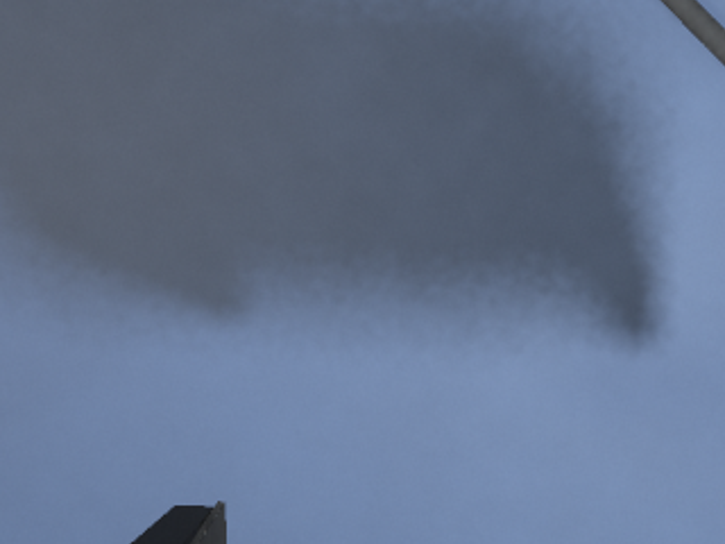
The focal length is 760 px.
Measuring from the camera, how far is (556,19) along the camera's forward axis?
0.171 metres

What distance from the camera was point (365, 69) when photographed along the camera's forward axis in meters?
0.185

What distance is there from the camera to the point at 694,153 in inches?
6.76

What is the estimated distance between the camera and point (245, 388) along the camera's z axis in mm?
215

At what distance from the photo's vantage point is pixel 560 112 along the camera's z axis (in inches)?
6.95

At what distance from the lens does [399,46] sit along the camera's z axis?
0.181 m

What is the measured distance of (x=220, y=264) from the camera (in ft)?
0.679
